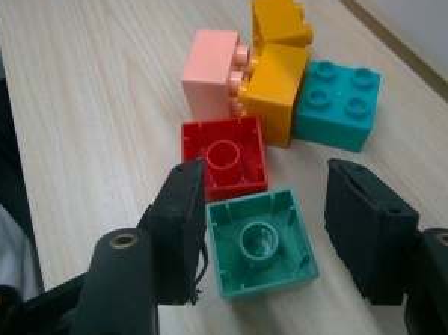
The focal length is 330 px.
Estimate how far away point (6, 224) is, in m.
0.20
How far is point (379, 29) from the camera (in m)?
0.18
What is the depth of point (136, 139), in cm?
15.9
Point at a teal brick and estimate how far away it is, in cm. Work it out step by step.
Location: (338, 94)
Edges: (327, 145), (345, 69)
Apparent span = √((345 − 327)² + (145 − 69)²) = 78 px
Real span ≈ 3.5 cm
Depth = focal length × real span ÷ apparent span = 330 × 3.5 ÷ 78 = 14.8 cm
